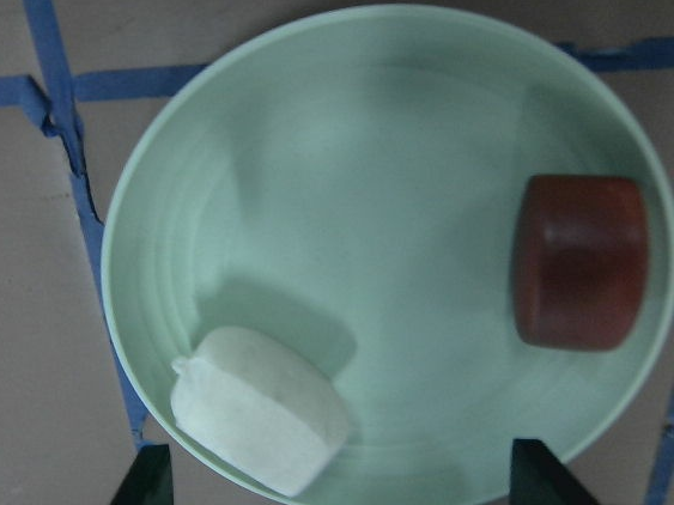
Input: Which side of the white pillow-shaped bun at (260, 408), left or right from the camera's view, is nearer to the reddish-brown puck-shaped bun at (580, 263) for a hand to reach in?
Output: right
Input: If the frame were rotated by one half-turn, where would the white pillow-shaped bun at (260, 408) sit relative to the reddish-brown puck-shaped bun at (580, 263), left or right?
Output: right
